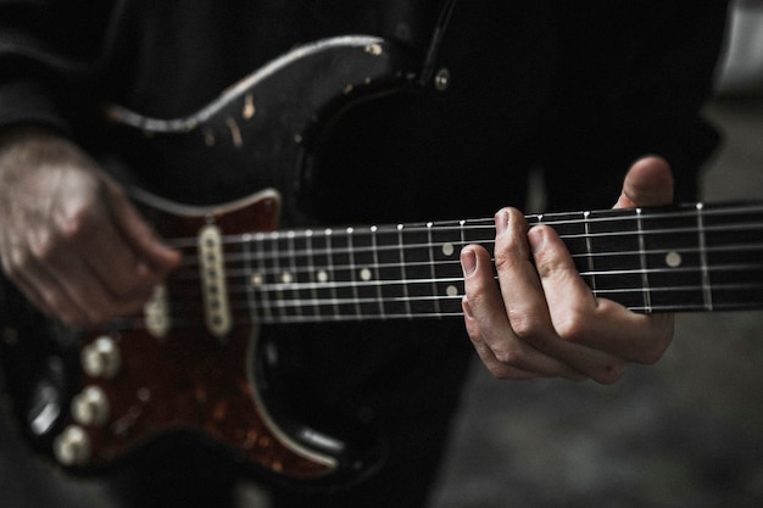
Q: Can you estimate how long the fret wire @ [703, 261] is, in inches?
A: around 1.9 inches
